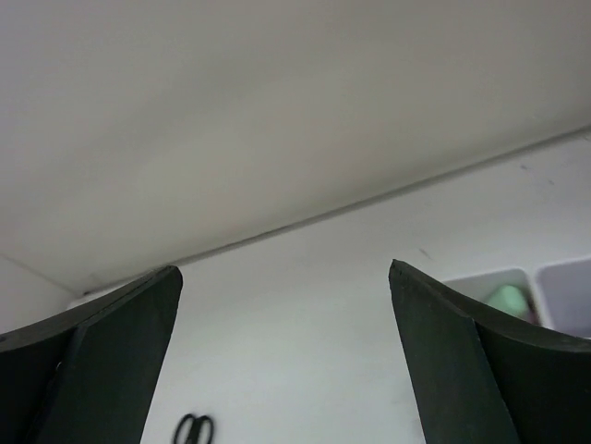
greater camera distance (the point at (572, 276), the point at (9, 198)): the point at (9, 198)
farther one between the point at (128, 382) and the point at (50, 285): the point at (50, 285)
the point at (66, 219) range from camera: 710 mm
the point at (36, 178) z-depth: 632 mm
viewer distance to the point at (422, 16): 403 mm
3D dist the point at (128, 382) to the point at (9, 198): 760 mm
